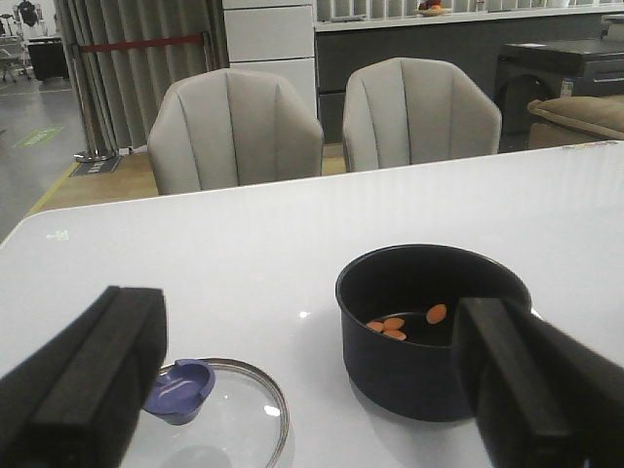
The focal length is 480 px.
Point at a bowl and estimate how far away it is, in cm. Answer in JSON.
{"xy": [397, 282], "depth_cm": 52.1}
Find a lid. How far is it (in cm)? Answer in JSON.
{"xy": [239, 428], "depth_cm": 41.4}
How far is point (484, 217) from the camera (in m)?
0.769
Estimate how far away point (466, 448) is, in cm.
38.3
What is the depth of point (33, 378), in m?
0.076
